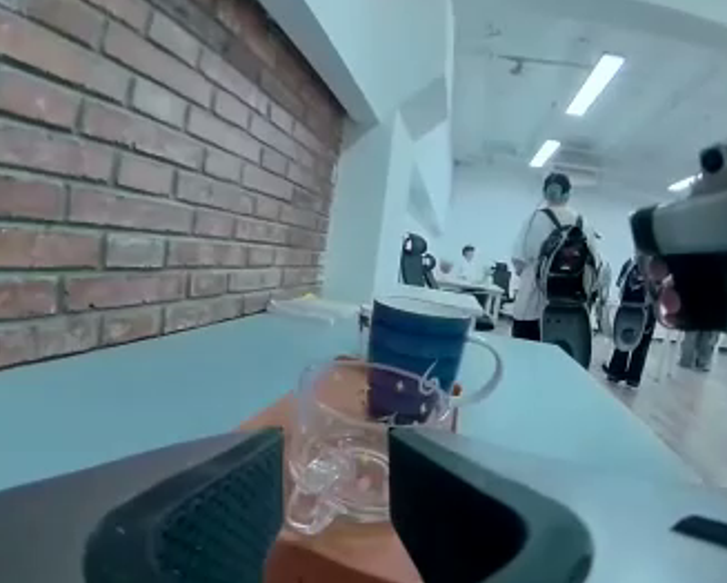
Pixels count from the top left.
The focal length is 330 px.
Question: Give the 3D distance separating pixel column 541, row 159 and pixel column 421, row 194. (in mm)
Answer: 2711

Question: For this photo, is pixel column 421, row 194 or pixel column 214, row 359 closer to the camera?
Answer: pixel column 214, row 359

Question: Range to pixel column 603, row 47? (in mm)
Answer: 2175

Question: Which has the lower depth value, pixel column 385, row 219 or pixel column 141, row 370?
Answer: pixel column 141, row 370

